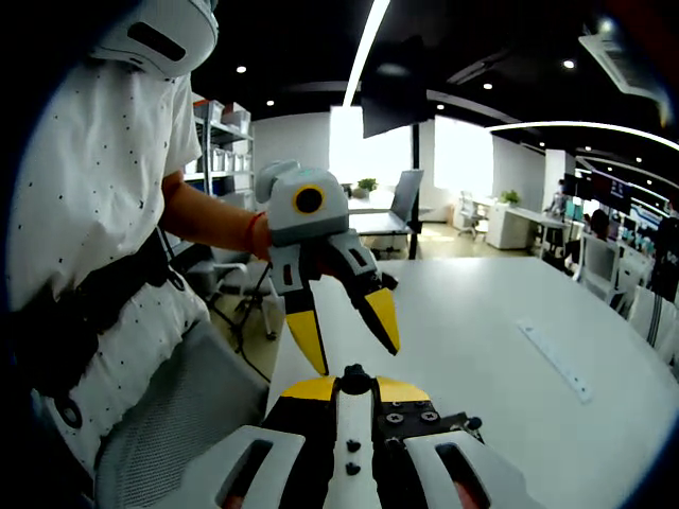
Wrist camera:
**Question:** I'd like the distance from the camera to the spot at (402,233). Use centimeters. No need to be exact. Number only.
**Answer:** 85

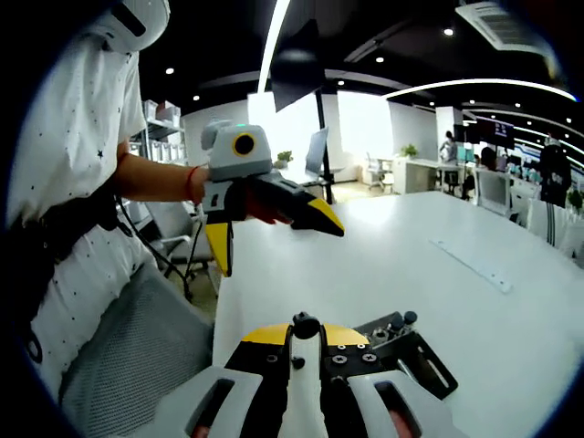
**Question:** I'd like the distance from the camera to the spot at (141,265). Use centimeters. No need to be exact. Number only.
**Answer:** 22

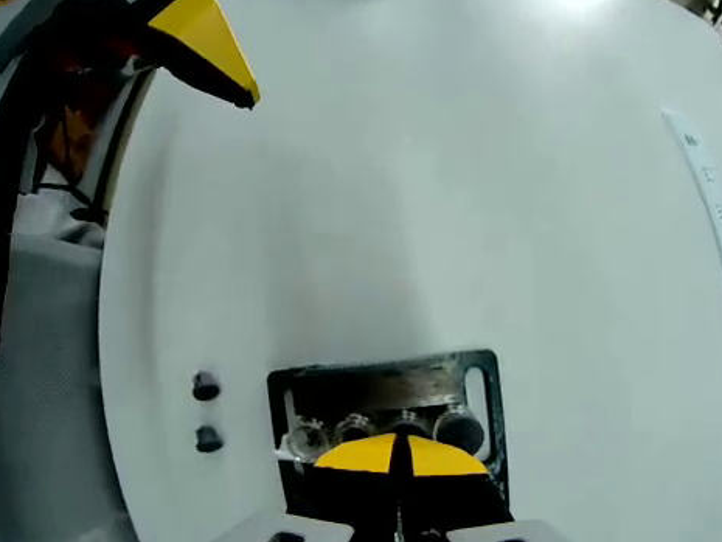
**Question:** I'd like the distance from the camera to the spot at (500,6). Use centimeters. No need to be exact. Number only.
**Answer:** 26

